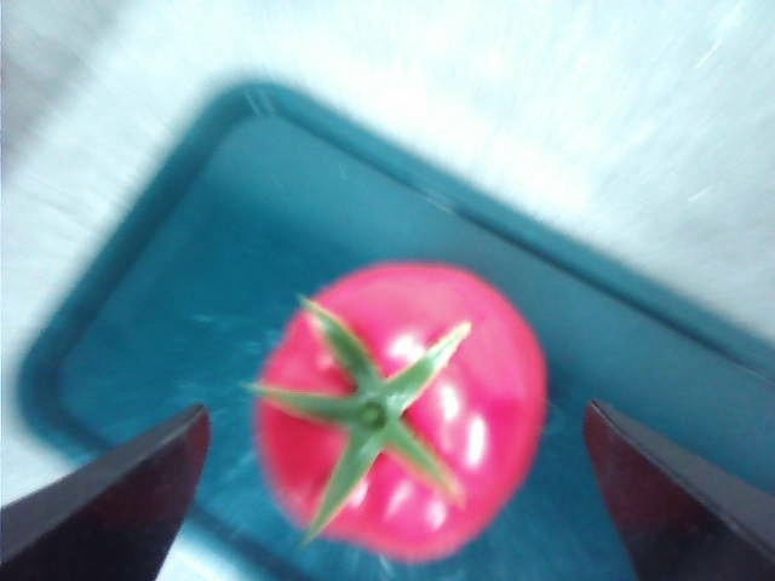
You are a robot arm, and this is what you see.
<question>quick check: the tray at 183,279 left or right of the tool tip</question>
<answer>left</answer>
<question>Vertical offset of the tomato at 400,410 w.r.t. gripper axis, end-effector frame. Measure in inches. Just the number. Positive means down.</question>
<answer>-0.1</answer>
